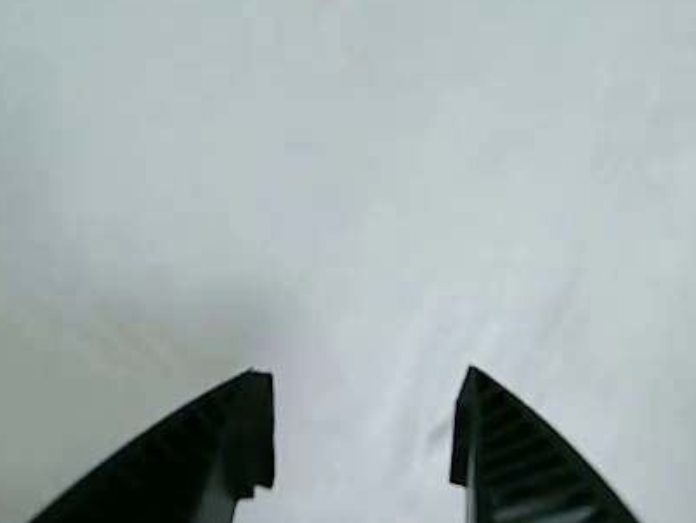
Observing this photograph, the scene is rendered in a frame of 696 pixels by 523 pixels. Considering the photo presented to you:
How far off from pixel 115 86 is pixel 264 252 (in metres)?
0.07

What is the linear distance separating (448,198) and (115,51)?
0.12 m

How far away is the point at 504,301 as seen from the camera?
0.22m

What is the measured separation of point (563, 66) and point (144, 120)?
14.1 cm

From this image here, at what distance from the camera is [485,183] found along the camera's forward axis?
24.0 centimetres

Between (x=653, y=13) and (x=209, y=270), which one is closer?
(x=209, y=270)

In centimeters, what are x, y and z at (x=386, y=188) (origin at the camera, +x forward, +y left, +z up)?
(23.4, -1.1, 2.2)

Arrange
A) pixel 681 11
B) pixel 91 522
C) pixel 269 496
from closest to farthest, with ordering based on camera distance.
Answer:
1. pixel 91 522
2. pixel 269 496
3. pixel 681 11

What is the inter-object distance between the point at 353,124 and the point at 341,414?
0.10 meters

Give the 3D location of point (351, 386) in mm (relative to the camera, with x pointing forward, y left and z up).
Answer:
(199, -1, -32)

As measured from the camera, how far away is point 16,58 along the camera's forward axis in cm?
24.0

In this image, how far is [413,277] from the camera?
0.22m

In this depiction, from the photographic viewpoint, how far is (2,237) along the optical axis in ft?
0.68

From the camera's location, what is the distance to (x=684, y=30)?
29.0cm

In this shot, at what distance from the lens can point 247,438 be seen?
123 millimetres

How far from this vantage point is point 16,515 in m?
0.17

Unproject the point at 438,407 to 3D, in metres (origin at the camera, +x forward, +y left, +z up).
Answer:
(0.200, -0.023, -0.037)

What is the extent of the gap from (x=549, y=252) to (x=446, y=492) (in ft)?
0.26

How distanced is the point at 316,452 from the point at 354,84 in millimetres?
122

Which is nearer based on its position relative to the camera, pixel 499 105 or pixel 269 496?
pixel 269 496

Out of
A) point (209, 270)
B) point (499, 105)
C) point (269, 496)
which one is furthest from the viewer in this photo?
point (499, 105)

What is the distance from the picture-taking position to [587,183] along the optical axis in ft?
0.81
